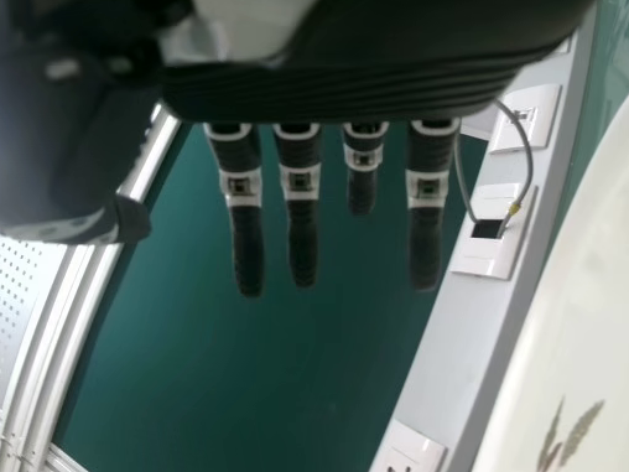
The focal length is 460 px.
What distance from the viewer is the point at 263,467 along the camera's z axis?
0.582 m

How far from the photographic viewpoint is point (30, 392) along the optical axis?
0.720 metres

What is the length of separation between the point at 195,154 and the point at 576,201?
23.96 inches

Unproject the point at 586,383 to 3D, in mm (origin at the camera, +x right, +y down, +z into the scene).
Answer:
(120, 66, 178)

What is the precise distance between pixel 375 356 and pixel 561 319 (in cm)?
33.2

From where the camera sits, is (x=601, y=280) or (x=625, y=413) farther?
(x=601, y=280)

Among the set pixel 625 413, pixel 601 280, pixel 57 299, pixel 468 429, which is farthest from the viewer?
pixel 57 299

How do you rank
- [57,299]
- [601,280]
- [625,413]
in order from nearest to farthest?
1. [625,413]
2. [601,280]
3. [57,299]

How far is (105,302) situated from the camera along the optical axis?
72.6 centimetres

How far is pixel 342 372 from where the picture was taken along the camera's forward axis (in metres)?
0.584

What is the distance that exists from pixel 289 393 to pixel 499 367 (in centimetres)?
29.0

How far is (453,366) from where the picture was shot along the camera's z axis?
18.43 inches

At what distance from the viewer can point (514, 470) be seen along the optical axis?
0.232m

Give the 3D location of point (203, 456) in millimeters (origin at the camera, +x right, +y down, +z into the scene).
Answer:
(-160, 315, 611)

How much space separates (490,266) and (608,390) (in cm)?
33.0

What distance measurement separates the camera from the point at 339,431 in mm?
564

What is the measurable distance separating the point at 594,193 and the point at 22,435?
91.8 cm

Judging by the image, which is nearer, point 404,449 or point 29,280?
point 404,449

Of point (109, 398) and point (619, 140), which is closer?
point (619, 140)

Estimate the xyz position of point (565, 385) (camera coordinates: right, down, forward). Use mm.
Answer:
(128, 77, 209)

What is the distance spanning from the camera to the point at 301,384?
0.597 m

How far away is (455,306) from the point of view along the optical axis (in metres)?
0.504

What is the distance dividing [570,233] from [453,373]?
0.746 ft
